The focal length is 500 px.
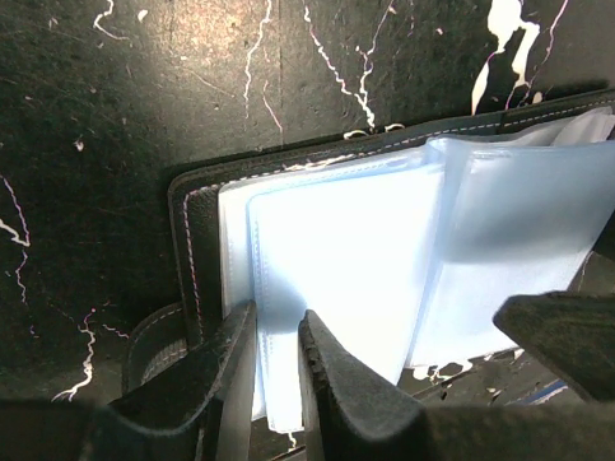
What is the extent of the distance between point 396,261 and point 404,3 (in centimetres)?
7.5

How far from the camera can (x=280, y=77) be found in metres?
0.116

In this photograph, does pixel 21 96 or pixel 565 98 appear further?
pixel 565 98

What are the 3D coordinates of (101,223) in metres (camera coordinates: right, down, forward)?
(-0.048, -0.002, 0.115)

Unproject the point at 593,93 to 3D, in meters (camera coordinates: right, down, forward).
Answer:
(0.095, -0.045, 0.172)

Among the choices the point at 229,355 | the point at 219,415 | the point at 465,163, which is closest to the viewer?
the point at 219,415

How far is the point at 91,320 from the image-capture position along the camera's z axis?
0.421 feet

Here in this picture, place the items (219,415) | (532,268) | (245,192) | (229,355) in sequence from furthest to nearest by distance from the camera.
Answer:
1. (532,268)
2. (245,192)
3. (229,355)
4. (219,415)

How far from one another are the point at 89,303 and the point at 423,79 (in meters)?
0.106

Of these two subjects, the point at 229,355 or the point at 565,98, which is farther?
the point at 565,98

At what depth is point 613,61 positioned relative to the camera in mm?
169

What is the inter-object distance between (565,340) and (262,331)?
0.084m

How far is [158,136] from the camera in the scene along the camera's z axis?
11.0 cm

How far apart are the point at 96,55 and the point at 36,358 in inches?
3.19

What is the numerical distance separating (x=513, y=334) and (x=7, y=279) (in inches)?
5.37

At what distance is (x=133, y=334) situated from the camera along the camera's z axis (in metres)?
0.137

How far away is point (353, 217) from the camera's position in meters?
0.142

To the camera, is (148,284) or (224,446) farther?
(148,284)

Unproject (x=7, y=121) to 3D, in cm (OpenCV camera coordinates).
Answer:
(-5.8, -2.1, 9.4)

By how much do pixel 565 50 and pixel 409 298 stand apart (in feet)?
0.296

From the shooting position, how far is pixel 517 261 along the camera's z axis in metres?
0.176

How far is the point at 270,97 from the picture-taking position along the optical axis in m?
0.118

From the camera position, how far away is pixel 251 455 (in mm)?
205
